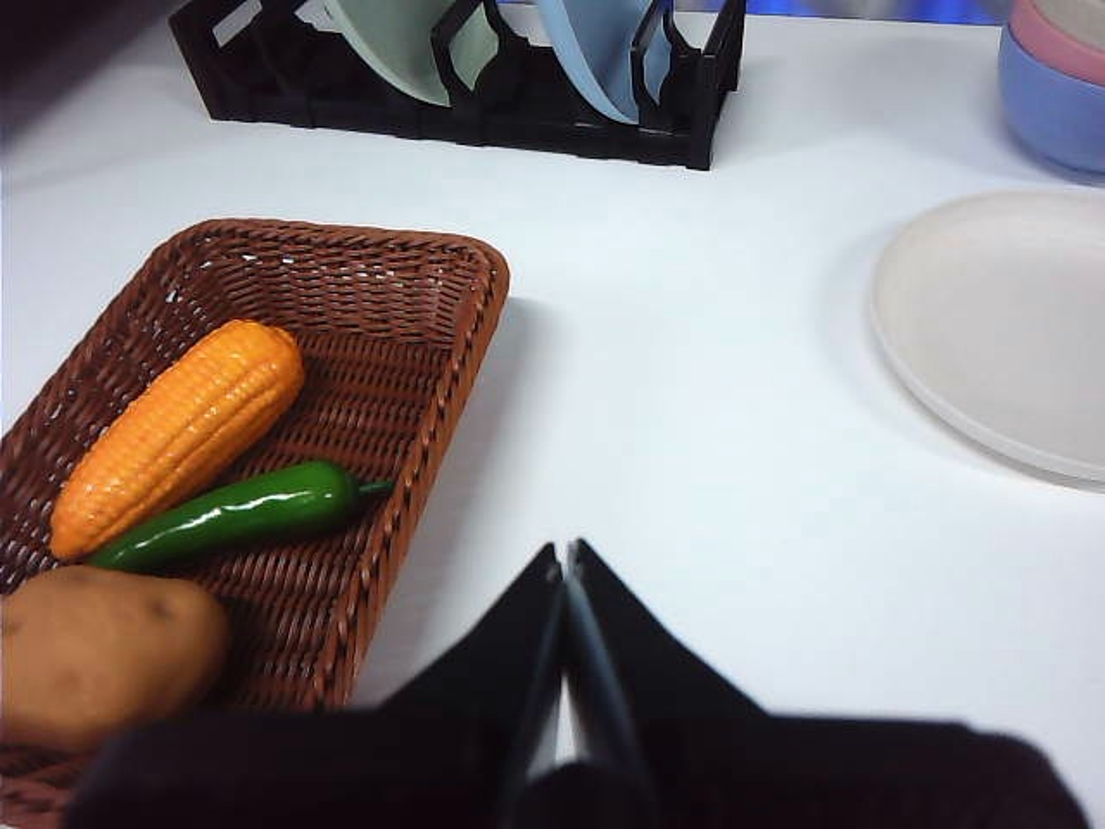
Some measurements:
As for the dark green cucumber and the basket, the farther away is the basket.
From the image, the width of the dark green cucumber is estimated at 29 millimetres.
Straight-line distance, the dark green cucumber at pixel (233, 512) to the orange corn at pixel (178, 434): 47 millimetres.
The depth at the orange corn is 345 millimetres.
